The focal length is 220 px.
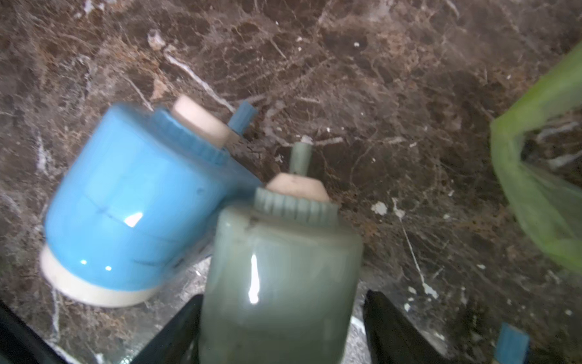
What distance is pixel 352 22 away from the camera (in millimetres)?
151

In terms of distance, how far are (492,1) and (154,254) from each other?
0.762ft

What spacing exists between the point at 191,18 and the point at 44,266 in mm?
168

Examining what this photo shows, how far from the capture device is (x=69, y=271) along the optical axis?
7.6cm

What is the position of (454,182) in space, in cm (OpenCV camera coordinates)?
(10.4, 0.0, 14.0)

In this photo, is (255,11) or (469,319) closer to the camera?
(469,319)

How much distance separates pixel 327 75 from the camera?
15.1 cm

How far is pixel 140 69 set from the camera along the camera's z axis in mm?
167

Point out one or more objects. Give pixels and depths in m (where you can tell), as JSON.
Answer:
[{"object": "grey-green pencil sharpener", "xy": [281, 273]}, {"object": "blue pencil sharpener", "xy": [130, 205], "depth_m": 0.072}]

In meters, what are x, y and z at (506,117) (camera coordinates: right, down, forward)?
(0.094, -0.026, 0.096)

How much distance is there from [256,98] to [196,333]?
5.21 inches

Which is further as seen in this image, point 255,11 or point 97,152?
point 255,11

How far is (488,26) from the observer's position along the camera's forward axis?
14.1 centimetres

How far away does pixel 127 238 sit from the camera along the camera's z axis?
74mm

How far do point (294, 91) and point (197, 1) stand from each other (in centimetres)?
10.1

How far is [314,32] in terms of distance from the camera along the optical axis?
0.153m

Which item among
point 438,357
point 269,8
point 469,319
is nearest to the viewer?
point 438,357

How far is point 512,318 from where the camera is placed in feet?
0.440
